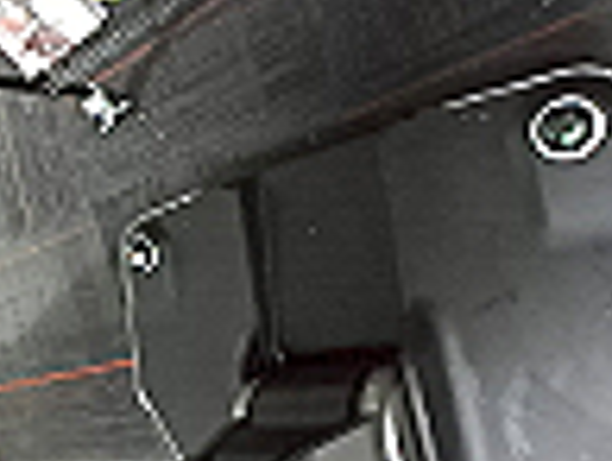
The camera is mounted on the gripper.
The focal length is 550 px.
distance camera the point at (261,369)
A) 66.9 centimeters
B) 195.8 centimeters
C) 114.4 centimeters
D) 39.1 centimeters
A) 66.9 centimeters
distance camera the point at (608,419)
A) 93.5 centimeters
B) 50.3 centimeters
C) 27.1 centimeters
B) 50.3 centimeters
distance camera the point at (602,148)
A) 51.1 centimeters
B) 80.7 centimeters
A) 51.1 centimeters
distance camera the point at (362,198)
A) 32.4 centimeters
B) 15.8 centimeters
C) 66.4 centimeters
C) 66.4 centimeters
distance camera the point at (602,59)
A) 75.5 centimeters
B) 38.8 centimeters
A) 75.5 centimeters
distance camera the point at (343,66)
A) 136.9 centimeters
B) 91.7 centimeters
B) 91.7 centimeters
